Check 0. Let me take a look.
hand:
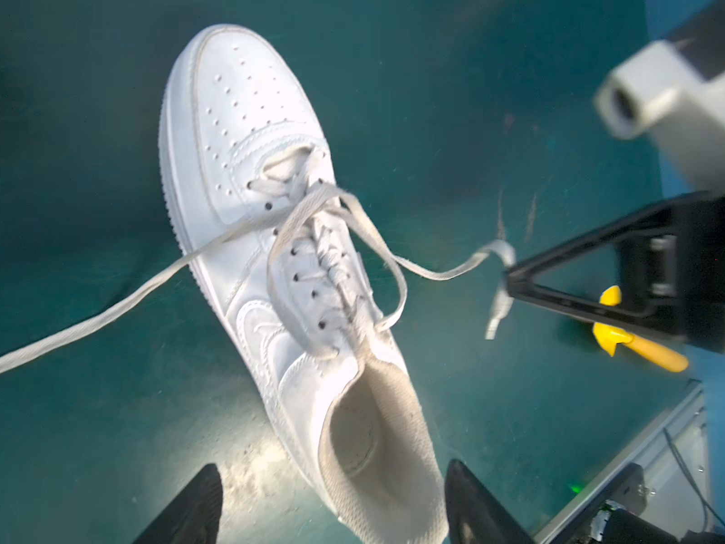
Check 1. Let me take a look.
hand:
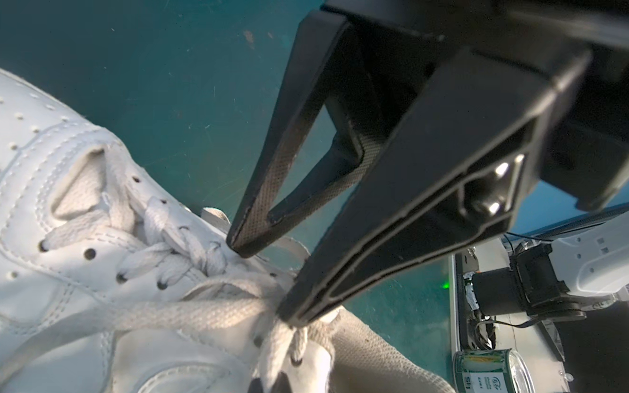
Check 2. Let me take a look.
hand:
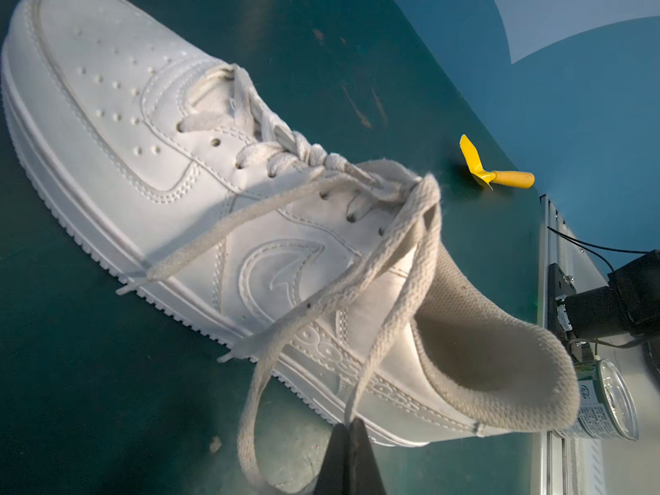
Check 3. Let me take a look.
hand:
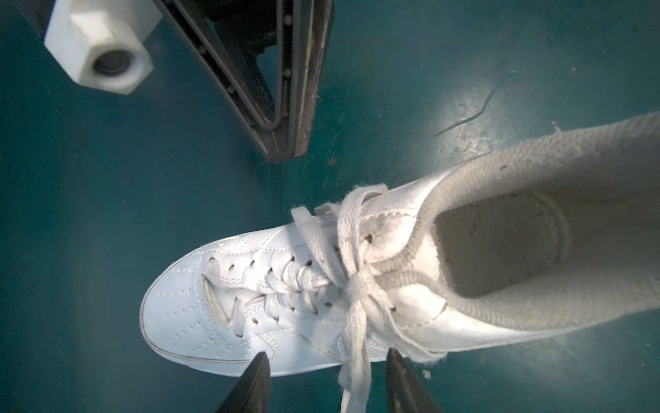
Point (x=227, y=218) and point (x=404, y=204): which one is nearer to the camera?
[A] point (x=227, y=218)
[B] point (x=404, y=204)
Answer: [B]
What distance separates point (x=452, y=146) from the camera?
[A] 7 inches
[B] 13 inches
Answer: [A]
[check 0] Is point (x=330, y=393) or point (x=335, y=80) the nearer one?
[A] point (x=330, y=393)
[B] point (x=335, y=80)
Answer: [A]
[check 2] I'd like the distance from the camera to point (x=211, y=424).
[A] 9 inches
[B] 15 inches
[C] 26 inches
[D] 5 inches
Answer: [D]
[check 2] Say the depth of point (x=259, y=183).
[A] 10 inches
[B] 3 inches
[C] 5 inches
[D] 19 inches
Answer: [C]
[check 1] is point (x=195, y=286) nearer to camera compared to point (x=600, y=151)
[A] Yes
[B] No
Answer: [B]
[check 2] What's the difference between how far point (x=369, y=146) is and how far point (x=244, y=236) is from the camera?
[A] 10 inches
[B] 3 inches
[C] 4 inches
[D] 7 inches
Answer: [D]
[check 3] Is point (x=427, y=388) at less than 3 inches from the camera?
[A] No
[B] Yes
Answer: [A]
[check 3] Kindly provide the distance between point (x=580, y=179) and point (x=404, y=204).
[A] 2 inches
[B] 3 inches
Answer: [B]
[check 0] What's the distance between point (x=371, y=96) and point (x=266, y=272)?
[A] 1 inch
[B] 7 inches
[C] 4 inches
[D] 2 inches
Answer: [B]
